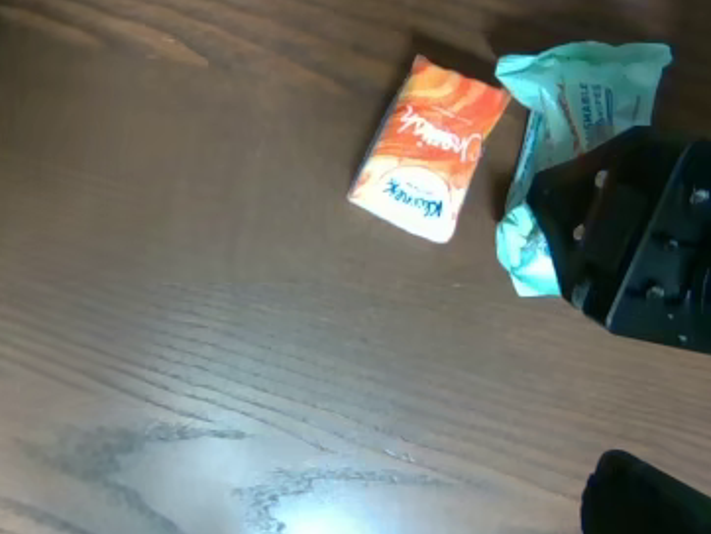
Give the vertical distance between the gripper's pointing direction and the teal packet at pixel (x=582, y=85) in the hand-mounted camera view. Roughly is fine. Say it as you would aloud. Seventeen millimetres up.
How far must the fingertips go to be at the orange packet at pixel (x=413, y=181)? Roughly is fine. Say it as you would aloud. Two hundred fourteen millimetres.
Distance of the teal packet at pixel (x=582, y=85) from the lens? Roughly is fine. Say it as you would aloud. Two hundred eighty-six millimetres.
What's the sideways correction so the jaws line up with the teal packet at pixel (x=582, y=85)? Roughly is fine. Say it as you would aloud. One hundred thirty-eight millimetres to the right.
